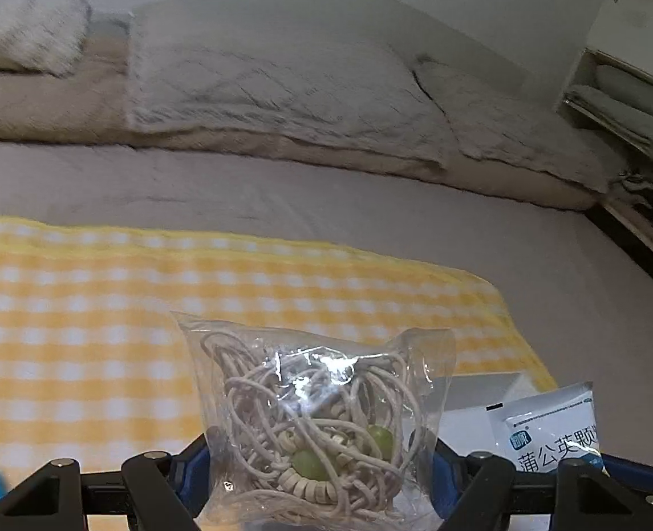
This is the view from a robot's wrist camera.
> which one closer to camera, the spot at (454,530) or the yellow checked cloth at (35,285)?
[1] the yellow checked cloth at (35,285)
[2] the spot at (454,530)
2
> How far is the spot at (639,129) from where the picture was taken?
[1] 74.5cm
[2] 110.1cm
2
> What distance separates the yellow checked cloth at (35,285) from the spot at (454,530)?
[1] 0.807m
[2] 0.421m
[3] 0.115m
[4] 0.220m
2
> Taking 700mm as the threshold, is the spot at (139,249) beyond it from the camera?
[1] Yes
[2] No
2
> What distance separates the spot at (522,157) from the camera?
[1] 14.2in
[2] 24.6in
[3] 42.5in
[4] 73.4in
3
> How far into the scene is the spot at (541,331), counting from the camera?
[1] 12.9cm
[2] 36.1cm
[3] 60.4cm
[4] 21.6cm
3
